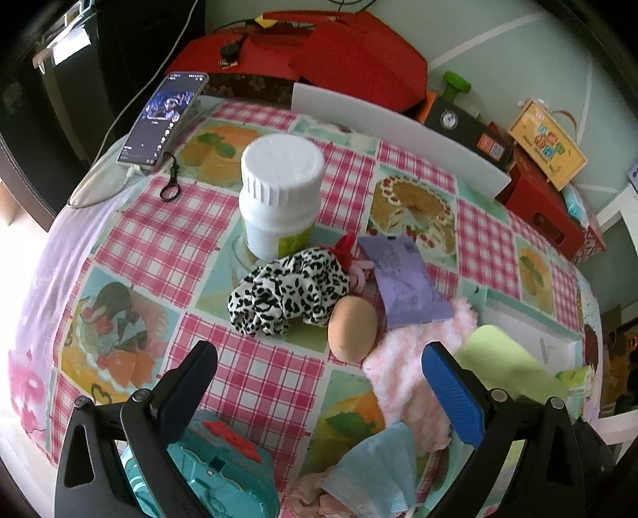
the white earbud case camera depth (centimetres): no white earbud case in view
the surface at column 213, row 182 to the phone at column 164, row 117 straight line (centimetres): 13.6
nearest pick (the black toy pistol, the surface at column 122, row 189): not in the image
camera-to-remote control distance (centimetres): not in this picture
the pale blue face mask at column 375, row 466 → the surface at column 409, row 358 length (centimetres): 8.4
